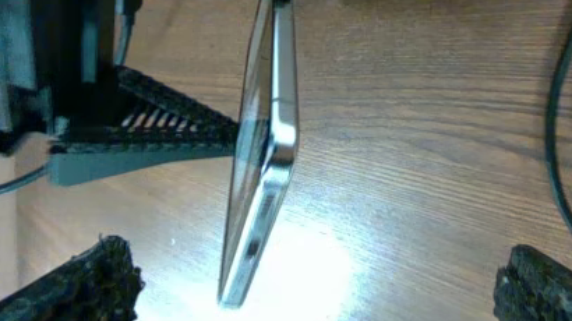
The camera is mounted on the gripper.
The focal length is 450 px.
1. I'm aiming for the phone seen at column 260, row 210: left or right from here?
left
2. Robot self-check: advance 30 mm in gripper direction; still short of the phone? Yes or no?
no
